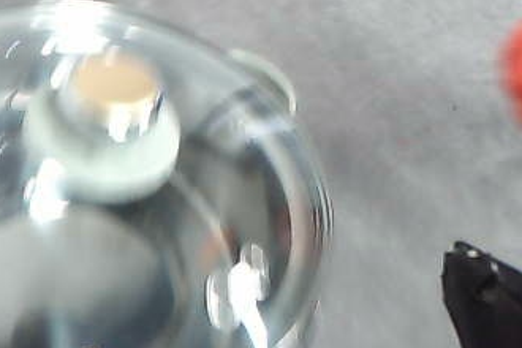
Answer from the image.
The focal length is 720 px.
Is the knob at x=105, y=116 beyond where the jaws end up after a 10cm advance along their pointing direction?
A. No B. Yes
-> B.
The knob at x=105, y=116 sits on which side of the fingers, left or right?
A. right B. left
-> B.
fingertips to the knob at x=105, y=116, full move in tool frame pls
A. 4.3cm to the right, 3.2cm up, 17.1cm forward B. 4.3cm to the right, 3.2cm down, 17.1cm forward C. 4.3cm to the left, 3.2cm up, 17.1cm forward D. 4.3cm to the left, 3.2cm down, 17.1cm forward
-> D.
